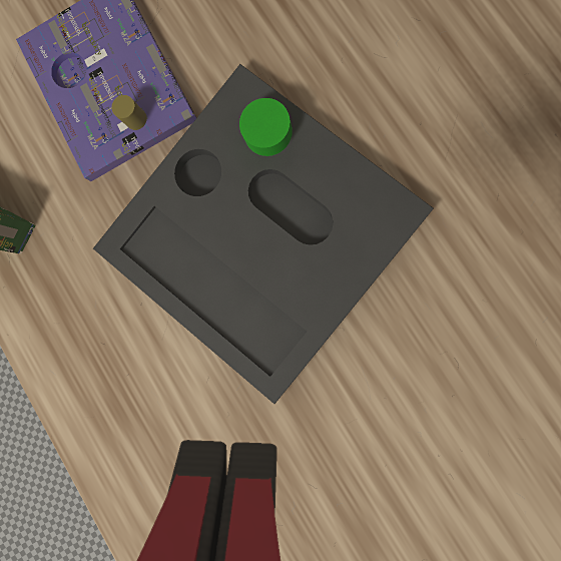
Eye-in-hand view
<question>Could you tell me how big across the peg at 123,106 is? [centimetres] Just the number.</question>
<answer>1.5</answer>
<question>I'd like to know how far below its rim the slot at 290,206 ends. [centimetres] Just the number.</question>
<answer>1.0</answer>
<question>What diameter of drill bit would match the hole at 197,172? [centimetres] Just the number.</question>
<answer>3.2</answer>
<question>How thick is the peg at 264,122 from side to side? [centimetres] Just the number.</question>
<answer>3.1</answer>
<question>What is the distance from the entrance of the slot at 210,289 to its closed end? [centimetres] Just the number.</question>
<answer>0.3</answer>
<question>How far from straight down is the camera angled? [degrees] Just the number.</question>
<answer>7</answer>
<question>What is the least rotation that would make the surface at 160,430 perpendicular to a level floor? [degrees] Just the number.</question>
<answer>90</answer>
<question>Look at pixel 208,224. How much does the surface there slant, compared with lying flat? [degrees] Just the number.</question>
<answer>0</answer>
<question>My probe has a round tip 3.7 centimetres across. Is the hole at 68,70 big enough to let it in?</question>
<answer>No.</answer>
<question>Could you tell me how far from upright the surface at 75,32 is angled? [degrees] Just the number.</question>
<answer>90</answer>
